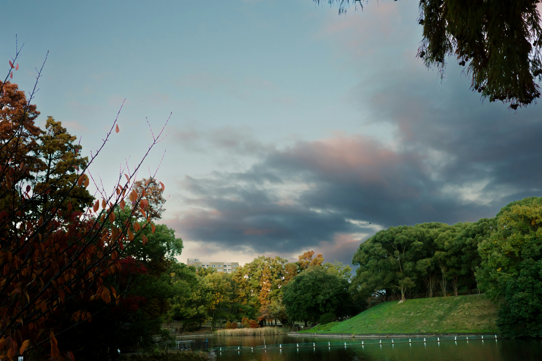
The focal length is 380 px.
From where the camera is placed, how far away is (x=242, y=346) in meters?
34.8

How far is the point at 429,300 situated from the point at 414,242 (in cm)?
701

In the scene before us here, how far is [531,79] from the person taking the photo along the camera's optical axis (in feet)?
14.3

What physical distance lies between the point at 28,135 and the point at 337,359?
20235mm

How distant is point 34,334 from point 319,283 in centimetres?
4470

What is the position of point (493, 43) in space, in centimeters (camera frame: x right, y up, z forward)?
(240, 148, 414)

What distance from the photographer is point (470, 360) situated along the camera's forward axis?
62.8ft

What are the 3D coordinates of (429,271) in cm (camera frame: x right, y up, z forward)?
(2029, -1172, 4919)

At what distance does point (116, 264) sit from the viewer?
3.70 meters

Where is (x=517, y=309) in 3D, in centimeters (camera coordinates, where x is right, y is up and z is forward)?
(1774, -929, 2761)

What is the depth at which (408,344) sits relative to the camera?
30.9 meters

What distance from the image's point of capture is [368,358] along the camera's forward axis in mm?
22734

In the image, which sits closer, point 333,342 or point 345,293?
point 333,342

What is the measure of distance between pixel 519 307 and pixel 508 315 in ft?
6.49

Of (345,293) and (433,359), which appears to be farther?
(345,293)

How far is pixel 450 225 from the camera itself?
5334 centimetres

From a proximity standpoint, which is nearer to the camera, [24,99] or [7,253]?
[7,253]

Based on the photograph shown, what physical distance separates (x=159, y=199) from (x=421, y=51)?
3036cm

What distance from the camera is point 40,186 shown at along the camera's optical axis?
5820 millimetres

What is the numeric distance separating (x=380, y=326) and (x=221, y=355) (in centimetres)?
2201

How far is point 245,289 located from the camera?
66.8 meters

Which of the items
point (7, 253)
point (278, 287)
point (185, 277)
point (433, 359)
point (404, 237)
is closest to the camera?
point (7, 253)

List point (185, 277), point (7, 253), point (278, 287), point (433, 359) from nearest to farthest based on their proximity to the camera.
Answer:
point (7, 253), point (433, 359), point (185, 277), point (278, 287)
